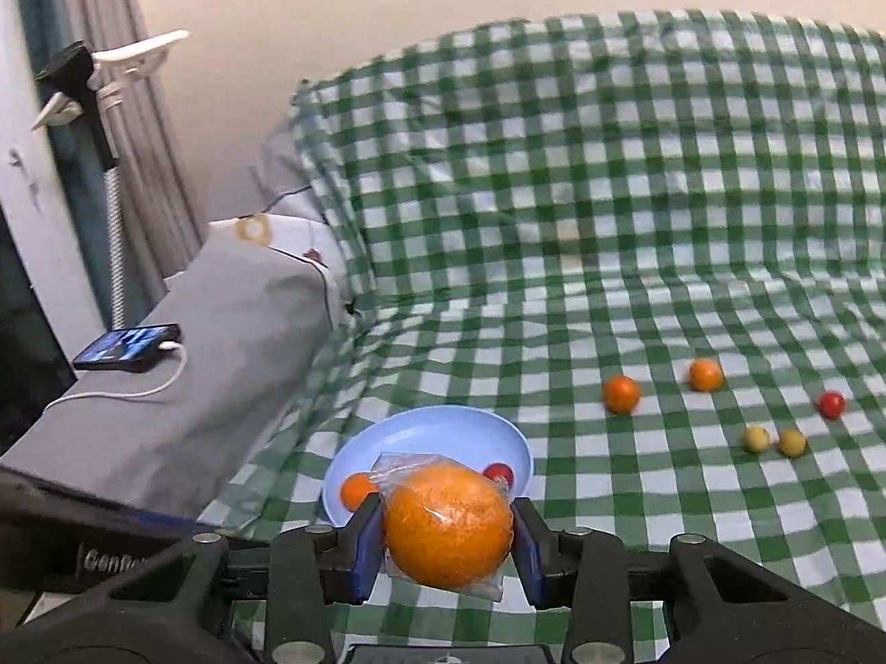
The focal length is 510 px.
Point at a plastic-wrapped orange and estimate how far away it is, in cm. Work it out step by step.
Location: (448, 522)
Opposite edges: (390, 554), (503, 497)
Size in the image = √((503 − 390)² + (554 − 497)²) = 127 px
True size ≈ 3.1 cm
Depth = focal length × true size / size in the image = 510 × 3.1 / 127 = 12.4 cm
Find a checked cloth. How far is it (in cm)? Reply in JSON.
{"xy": [557, 206], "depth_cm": 72.8}
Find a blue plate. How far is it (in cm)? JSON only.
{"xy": [474, 437], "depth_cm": 51.1}
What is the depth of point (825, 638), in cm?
4.9
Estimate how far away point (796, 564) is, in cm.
30.8
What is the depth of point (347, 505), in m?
0.454
